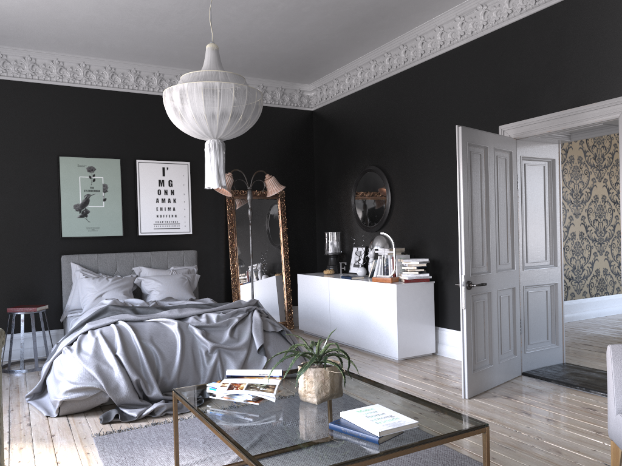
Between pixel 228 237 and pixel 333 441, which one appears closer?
pixel 333 441

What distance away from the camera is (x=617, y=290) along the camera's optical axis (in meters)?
9.09

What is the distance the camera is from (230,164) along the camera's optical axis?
323 inches

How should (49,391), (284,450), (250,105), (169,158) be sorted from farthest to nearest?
(169,158), (49,391), (250,105), (284,450)

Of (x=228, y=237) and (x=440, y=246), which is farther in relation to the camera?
(x=228, y=237)

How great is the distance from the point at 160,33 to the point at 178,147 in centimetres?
181

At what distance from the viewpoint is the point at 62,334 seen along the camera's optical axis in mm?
7045

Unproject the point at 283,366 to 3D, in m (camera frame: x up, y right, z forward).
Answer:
(-1.21, -0.27, 5.33)

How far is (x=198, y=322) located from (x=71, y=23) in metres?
3.66

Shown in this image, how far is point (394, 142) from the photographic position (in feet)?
23.1

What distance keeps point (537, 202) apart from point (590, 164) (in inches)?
153

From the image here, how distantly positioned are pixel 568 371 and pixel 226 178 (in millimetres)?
4749

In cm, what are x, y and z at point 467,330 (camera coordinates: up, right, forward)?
(-76, 136, 467)

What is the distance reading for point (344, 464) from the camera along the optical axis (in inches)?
82.9

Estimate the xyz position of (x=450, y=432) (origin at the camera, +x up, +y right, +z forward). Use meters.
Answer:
(-0.84, 0.62, 2.39)

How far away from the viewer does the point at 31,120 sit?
689cm

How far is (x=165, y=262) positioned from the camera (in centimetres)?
755

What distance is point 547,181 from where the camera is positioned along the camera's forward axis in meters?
5.70

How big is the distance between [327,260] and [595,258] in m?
4.38

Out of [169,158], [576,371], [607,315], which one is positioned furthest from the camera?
[607,315]

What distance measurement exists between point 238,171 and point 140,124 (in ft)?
5.15

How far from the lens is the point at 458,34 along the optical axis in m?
5.92

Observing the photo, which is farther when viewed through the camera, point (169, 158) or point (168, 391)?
point (169, 158)
